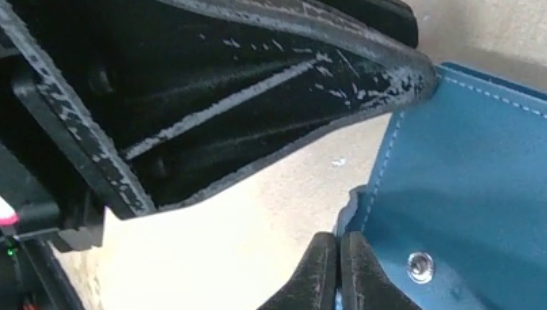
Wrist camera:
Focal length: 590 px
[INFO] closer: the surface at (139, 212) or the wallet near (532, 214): wallet near (532, 214)
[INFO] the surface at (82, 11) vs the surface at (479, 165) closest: surface at (82, 11)
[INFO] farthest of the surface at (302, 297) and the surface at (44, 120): surface at (44, 120)
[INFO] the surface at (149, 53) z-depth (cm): 12.9
